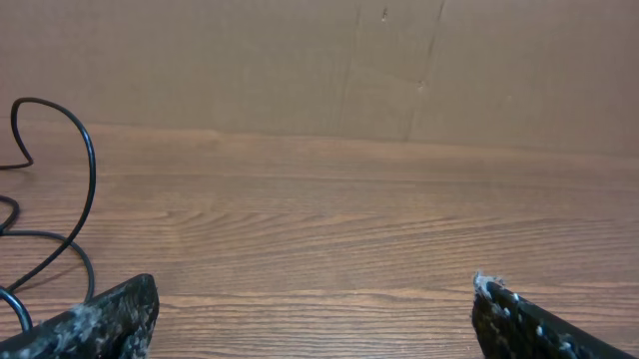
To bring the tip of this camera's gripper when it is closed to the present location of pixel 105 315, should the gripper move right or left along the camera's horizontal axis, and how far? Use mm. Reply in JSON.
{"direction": "left", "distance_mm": 47}

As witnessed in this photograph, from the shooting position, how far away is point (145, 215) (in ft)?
1.211

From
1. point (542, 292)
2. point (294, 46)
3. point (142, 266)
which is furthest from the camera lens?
point (294, 46)

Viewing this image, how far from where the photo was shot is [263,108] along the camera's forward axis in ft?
1.948

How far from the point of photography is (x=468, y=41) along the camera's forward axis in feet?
1.919

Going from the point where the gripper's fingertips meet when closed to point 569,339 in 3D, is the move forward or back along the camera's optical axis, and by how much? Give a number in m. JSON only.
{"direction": "back", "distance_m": 0.033}

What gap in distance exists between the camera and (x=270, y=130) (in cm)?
61.7

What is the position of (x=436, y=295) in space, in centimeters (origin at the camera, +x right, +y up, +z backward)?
(11.5, -11.5, -32.0)

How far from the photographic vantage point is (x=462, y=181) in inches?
21.20

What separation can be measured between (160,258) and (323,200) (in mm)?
211

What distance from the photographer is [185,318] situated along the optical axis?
10.48 inches

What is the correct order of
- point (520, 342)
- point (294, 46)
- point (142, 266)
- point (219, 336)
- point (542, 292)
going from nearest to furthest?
point (520, 342), point (219, 336), point (142, 266), point (542, 292), point (294, 46)

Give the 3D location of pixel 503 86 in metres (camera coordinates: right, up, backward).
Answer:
(0.364, 0.187, -0.640)

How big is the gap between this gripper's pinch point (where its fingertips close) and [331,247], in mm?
271

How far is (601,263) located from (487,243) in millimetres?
139

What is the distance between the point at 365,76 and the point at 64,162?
0.491 metres

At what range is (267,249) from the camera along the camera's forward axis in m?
0.347

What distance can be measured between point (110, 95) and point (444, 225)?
1.874 feet

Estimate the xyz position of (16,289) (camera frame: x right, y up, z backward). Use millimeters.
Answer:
(-255, -92, -270)

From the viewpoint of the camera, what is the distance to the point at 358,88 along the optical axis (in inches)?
23.66

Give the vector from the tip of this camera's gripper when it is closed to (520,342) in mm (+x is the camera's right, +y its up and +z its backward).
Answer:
(48, -4, 20)

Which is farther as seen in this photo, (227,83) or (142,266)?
(227,83)

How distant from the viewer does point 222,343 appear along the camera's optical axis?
9.92 inches

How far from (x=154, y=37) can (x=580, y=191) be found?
0.761 meters

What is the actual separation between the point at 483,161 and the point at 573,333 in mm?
624

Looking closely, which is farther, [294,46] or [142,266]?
[294,46]

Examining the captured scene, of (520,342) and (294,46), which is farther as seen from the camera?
(294,46)
